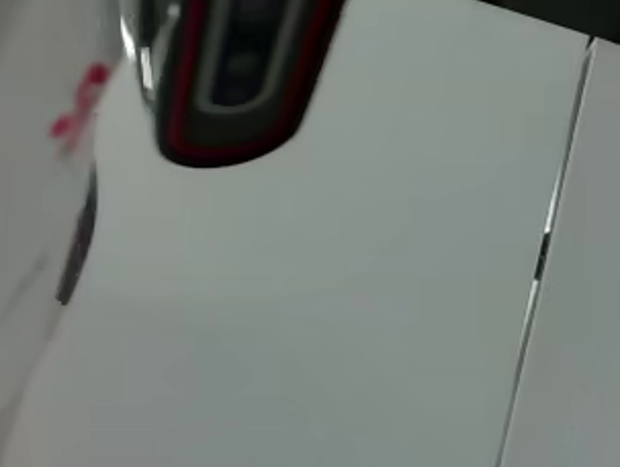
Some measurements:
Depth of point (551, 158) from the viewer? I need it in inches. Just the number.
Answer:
39.6
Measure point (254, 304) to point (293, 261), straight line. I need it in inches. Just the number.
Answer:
1.8
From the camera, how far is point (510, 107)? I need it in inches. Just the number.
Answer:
40.2
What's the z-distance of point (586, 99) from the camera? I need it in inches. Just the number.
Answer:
40.9
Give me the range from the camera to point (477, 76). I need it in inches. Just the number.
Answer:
40.5
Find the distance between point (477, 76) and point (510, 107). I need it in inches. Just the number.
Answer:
1.5
